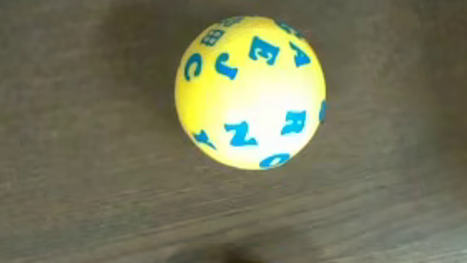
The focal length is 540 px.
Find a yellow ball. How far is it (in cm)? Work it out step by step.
Position in the image: (250, 84)
Edges: (250, 17), (250, 168)
Size in pixels = 168 - 17 = 151 px
Real size: about 6.2 cm
Depth = focal length * real size / size in pixels = 540 * 6.2 / 151 = 22.2 cm
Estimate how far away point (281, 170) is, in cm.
27.3
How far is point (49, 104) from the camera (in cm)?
27.1
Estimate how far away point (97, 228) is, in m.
0.269
